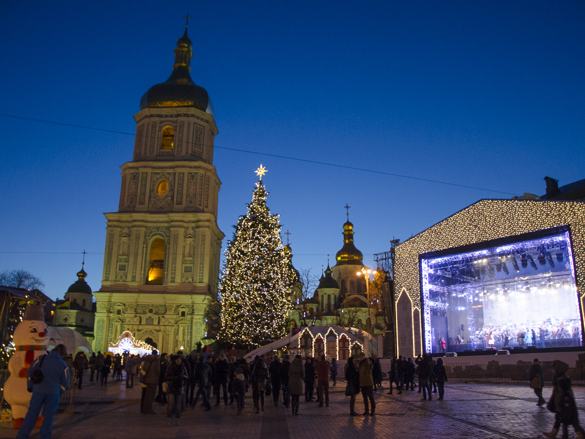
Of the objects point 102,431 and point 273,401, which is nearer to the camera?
point 102,431

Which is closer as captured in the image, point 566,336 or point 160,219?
point 566,336

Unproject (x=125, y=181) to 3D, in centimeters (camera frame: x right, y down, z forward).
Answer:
(-1434, -321, 4350)

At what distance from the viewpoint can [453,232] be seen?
2554 centimetres

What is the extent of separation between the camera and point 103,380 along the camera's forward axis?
22.3 meters

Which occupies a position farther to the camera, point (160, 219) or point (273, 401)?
point (160, 219)

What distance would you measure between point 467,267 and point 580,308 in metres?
5.74

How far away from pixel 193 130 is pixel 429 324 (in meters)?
27.7

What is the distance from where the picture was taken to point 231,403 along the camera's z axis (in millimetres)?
14015

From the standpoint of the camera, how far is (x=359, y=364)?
10806 millimetres

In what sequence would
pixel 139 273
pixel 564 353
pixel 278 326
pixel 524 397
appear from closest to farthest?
1. pixel 524 397
2. pixel 564 353
3. pixel 278 326
4. pixel 139 273

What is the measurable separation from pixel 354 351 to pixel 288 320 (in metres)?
5.98

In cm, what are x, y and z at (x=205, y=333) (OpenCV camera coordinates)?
(-687, 895, 3984)

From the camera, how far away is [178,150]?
43.8 meters

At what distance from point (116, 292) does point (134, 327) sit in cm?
316

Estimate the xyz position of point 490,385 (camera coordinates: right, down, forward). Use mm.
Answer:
(7449, 6256, 19043)

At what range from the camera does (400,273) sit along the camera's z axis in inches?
1105

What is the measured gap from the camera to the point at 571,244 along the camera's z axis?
68.2ft

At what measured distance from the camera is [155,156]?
1730 inches

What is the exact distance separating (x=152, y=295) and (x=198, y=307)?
12.3 feet

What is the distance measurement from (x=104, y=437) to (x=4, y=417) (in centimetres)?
290

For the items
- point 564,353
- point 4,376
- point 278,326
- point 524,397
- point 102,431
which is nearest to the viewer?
point 102,431

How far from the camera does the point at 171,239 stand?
41.4 m
